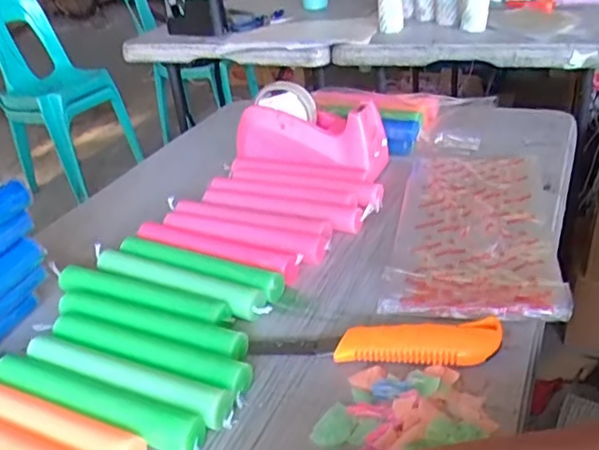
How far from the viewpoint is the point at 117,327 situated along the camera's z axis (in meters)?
0.525

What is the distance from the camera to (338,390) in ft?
1.508

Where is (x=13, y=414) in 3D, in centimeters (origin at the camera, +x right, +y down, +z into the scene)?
(-21.6, 14.3, 45.0)

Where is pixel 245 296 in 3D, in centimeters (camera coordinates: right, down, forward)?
(-4.8, 6.4, 53.8)

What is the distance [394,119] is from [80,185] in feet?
5.795

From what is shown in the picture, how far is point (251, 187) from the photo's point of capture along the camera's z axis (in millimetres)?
723

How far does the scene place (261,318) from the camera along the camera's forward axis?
1.762 ft

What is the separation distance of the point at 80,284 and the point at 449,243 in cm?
37.1

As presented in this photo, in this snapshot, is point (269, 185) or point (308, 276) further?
point (269, 185)

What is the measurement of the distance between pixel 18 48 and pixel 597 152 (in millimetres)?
2066

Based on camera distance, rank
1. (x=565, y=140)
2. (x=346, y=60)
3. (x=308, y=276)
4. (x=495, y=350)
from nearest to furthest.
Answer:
1. (x=495, y=350)
2. (x=308, y=276)
3. (x=565, y=140)
4. (x=346, y=60)

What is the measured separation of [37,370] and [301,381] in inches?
8.51

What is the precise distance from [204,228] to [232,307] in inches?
5.49

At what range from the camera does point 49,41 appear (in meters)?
2.370

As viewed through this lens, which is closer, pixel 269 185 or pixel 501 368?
pixel 501 368

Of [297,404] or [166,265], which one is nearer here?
[297,404]

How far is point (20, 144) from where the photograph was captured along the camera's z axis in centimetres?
239.7

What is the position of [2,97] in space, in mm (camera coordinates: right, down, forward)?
(-1117, -479, 2241)

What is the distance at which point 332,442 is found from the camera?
418 millimetres

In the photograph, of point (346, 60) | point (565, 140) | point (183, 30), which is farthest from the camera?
point (183, 30)

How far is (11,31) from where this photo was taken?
2.322m

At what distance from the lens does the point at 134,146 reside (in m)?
2.410

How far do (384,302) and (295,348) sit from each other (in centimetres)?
9.1
